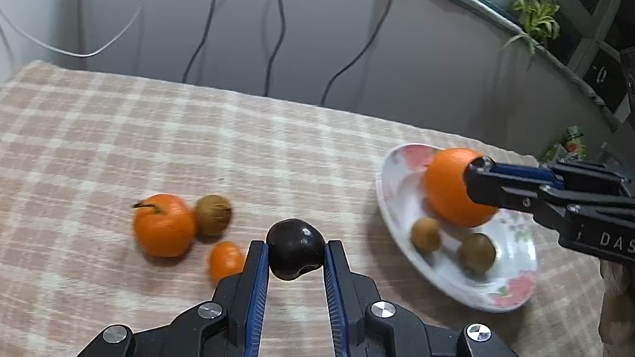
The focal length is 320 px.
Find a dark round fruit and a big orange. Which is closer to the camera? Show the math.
Dark round fruit: pixel (295, 244), depth ≈ 11.5 cm
Big orange: pixel (443, 183), depth ≈ 24.0 cm
Comparison: 11.5 < 24.0
Answer: dark round fruit
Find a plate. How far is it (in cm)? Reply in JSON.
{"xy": [506, 288], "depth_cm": 19.9}
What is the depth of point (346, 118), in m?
0.35
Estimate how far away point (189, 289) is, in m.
0.16
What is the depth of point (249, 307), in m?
0.08
